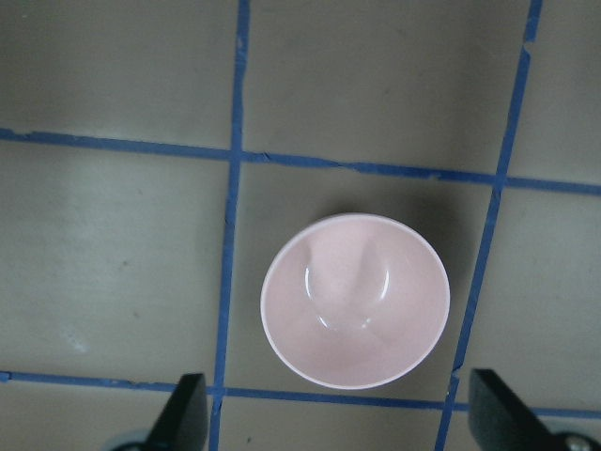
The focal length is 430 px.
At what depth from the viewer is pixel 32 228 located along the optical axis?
389 millimetres

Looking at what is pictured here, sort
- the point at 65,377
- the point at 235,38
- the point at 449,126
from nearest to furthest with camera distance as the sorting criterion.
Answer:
the point at 235,38
the point at 449,126
the point at 65,377

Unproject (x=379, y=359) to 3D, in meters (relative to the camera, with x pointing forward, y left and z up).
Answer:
(0.387, -0.066, -0.122)

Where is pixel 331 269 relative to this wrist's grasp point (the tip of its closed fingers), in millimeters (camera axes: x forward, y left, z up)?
(247, -14, 16)

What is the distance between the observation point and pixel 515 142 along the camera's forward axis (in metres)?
0.382

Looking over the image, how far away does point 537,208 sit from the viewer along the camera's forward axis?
398 mm

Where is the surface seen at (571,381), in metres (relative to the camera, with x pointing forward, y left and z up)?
(0.448, -0.275, -0.164)

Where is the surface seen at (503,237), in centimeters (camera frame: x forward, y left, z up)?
(40.5, -18.5, -1.4)

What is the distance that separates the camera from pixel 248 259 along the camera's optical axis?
40.5 centimetres

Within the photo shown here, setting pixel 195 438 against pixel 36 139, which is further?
pixel 36 139

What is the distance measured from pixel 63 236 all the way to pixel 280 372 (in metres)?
0.242

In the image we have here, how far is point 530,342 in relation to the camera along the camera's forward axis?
43.5 cm

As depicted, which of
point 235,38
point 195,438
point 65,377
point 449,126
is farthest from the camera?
point 65,377

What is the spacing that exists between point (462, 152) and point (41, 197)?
0.374 meters

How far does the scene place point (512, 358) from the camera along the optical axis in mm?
439

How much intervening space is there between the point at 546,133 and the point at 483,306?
0.170 m

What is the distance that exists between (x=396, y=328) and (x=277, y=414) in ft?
0.529

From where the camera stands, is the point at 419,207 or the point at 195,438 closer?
the point at 195,438

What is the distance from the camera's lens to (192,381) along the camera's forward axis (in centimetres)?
13.9

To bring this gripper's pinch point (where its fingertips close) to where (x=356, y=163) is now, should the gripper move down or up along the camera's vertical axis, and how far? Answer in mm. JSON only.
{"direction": "up", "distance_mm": 113}

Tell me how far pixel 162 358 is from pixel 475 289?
12.30 inches

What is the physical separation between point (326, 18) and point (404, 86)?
8.5 cm

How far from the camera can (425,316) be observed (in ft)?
1.216

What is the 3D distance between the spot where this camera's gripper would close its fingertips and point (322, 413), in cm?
32.3

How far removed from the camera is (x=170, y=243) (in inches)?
15.62

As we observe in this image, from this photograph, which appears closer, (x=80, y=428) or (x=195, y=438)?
(x=195, y=438)

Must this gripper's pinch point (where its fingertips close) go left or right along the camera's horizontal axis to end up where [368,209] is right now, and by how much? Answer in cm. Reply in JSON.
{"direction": "right", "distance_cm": 4.6}
